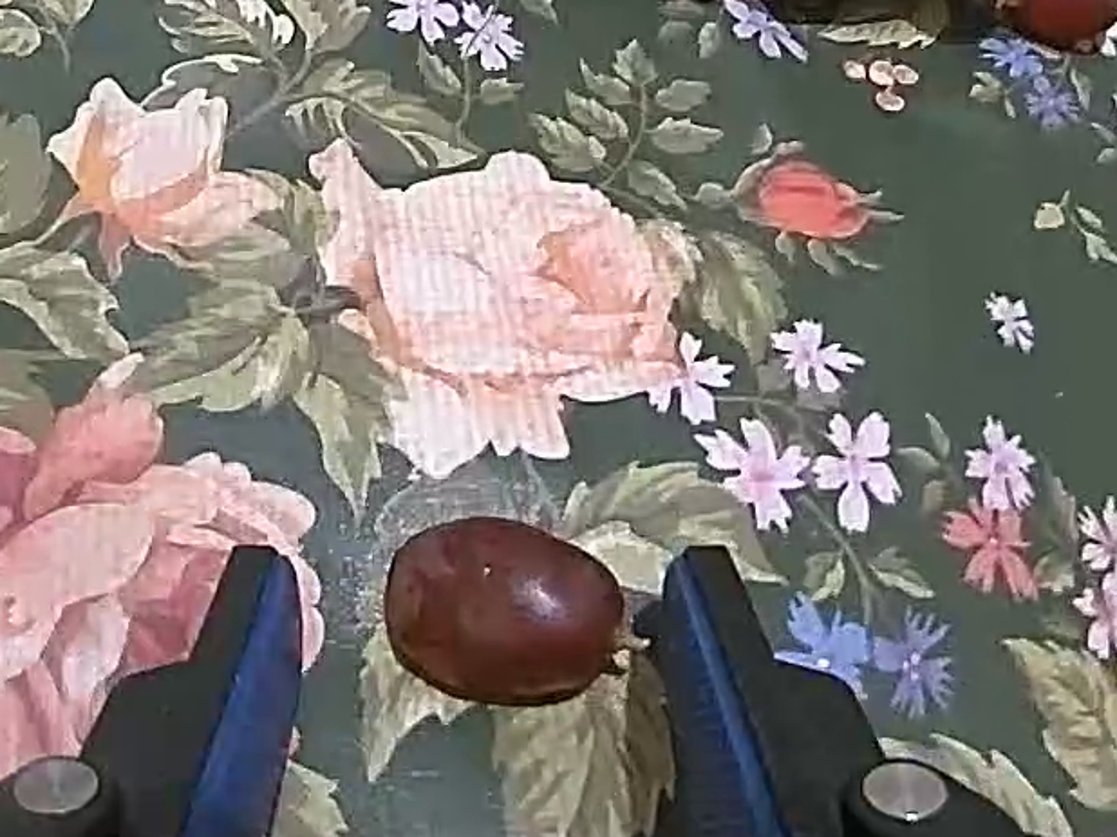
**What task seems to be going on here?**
The gripper seems to be about to pick up a dark red fruit, or to have just put it down.

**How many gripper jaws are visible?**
Two jaws

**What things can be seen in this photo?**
A dark red oval fruit lies between black and blue gripper jaws on a green floral surface, with part of another reddish round thing at the top right.

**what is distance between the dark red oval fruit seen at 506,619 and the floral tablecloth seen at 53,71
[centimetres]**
11.2 centimeters

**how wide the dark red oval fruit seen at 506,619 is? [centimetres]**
2.8 centimeters

